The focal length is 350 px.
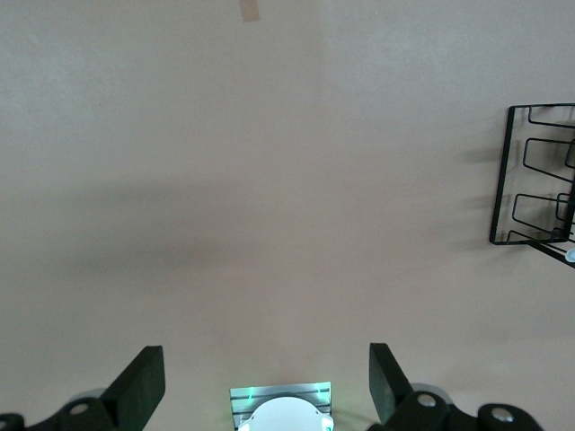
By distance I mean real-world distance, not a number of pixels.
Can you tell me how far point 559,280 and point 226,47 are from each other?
0.689m

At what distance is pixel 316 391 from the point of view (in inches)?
26.66

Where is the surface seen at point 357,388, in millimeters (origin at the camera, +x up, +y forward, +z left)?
(-331, 678, -131)

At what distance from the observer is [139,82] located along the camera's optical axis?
0.495 m

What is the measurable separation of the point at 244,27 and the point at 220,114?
12.3 centimetres

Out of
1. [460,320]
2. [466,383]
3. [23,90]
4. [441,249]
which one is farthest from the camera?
[466,383]

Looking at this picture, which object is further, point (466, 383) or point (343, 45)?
point (466, 383)

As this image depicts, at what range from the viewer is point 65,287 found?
587mm

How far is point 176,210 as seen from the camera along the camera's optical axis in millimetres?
554

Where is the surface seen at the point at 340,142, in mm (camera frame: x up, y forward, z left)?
(118, 534, -76)

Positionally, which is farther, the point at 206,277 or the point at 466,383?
the point at 466,383

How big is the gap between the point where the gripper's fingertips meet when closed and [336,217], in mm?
420

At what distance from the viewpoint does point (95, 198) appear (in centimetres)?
54.3

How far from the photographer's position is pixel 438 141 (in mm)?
539

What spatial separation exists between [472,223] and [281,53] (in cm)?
41.0

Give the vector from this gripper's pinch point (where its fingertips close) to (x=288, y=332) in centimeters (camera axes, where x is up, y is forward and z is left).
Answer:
(-14.4, 46.8, -0.8)

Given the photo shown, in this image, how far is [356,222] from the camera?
1.883ft

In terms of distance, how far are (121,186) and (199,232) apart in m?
0.137

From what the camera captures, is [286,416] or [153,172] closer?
[153,172]

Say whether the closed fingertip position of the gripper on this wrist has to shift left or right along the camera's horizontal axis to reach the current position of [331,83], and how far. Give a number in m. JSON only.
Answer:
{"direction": "right", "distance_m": 0.071}

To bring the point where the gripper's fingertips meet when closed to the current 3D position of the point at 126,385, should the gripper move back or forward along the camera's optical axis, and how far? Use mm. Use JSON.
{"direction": "back", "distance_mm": 46}

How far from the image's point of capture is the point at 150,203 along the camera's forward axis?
549 millimetres

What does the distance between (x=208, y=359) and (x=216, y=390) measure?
0.238 ft

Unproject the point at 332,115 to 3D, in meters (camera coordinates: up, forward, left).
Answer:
(0.156, 0.521, -0.064)

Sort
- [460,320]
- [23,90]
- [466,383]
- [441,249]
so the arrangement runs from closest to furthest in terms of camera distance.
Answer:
[23,90]
[441,249]
[460,320]
[466,383]

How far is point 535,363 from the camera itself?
679 millimetres

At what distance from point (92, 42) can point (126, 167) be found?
0.574 feet
